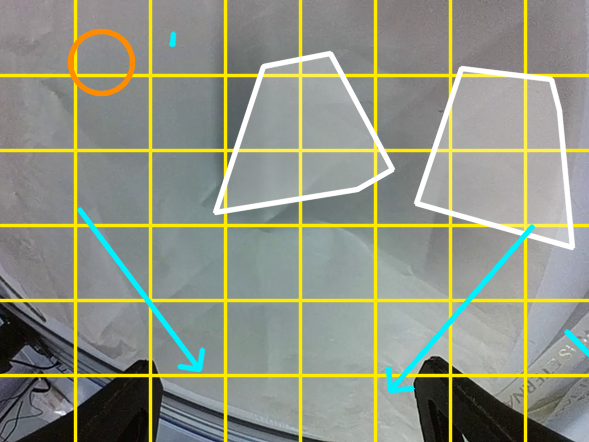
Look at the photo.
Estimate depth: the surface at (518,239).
0.117 metres
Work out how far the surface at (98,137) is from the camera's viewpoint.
0.162 metres
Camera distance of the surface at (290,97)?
0.121 metres
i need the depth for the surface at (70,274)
0.262 metres
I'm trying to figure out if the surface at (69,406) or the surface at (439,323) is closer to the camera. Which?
the surface at (439,323)
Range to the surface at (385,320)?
0.164 metres
